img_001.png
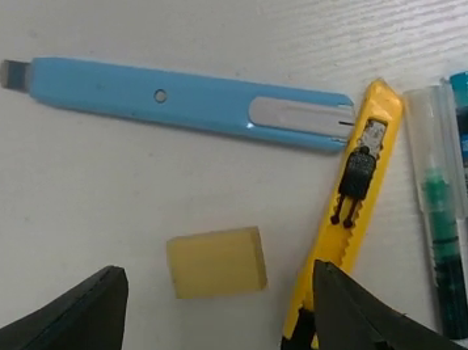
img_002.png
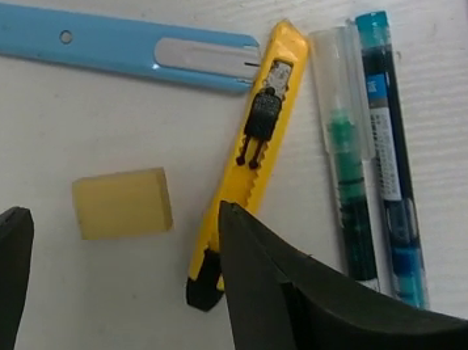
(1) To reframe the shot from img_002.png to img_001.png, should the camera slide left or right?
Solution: left
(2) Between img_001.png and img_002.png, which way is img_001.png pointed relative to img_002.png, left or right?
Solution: left
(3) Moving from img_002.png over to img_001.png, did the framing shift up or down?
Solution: up
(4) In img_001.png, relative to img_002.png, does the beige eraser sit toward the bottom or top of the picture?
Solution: bottom
